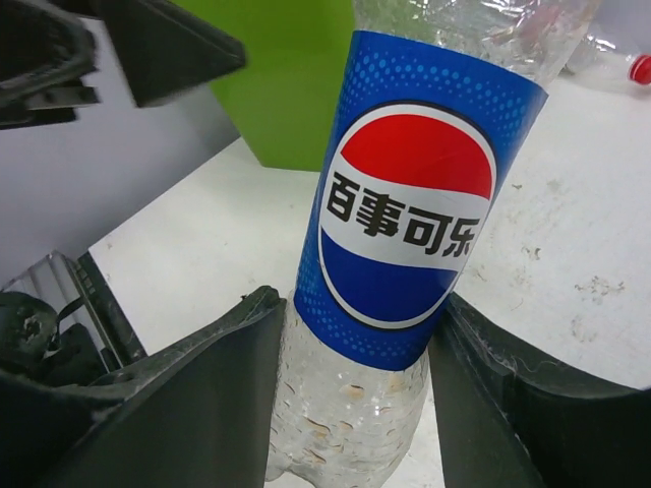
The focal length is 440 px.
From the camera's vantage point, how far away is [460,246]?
0.100 meters

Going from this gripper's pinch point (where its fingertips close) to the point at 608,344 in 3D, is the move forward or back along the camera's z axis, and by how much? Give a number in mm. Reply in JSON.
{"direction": "forward", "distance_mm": 190}

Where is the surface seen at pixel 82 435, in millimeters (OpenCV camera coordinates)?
(-26, 21, 50)

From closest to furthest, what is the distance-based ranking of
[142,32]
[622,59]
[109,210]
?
[142,32]
[622,59]
[109,210]

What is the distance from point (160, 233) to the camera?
0.657 meters

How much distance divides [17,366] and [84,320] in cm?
18.5

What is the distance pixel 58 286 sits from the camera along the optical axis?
2.124 feet

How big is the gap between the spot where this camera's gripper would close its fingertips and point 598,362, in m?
0.289

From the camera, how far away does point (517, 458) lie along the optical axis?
6.3 centimetres

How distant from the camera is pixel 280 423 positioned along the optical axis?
0.430 feet

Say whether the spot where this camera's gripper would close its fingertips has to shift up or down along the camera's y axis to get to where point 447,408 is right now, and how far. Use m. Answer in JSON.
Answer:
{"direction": "down", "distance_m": 0.025}

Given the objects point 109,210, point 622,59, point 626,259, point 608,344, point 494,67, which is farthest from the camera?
point 109,210

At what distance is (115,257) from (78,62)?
1.853ft

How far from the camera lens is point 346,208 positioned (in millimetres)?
99

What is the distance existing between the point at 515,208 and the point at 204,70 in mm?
356

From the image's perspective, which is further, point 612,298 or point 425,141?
point 612,298

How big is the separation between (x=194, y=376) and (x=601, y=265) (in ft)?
1.354

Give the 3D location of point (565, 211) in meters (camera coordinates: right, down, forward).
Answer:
(0.248, -0.033, 0.436)

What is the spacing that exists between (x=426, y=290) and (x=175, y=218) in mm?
619

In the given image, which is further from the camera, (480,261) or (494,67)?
(480,261)

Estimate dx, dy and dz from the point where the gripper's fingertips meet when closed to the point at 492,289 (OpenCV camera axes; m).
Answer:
(0.150, 0.025, 0.260)

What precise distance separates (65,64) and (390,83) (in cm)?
11.1

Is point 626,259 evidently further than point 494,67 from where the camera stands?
Yes

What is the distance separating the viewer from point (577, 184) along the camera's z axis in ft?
1.481

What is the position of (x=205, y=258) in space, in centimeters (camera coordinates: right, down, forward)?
(-15.2, 1.9, 58.5)

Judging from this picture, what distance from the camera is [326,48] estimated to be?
17.60 inches

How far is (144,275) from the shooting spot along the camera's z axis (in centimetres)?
60.7
